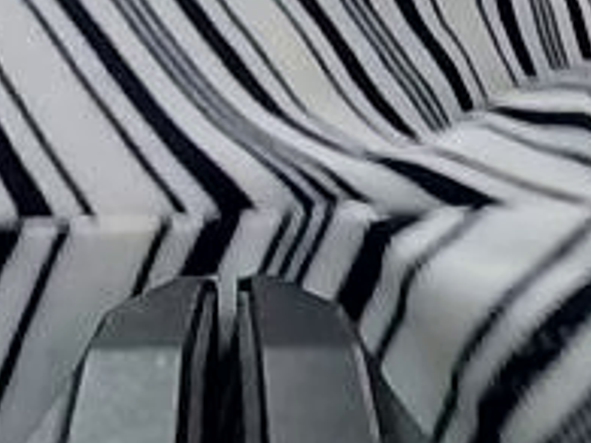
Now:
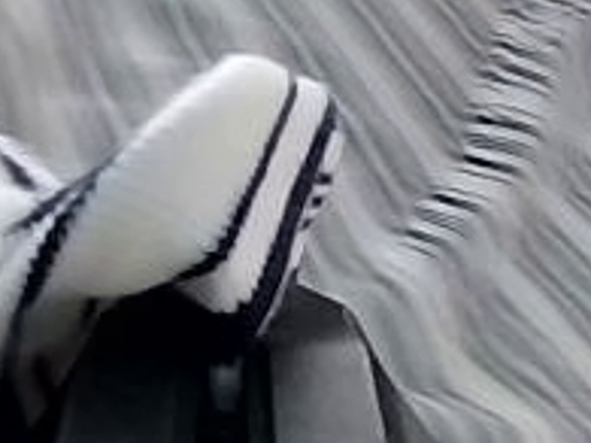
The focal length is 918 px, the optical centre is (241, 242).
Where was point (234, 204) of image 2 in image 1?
moved
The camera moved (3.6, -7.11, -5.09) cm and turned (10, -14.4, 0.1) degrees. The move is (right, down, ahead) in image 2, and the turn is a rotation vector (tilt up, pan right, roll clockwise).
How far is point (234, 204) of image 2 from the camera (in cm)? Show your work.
Same point in image 1: it moved, so can't triangulate
Depth ≈ 7.6 cm
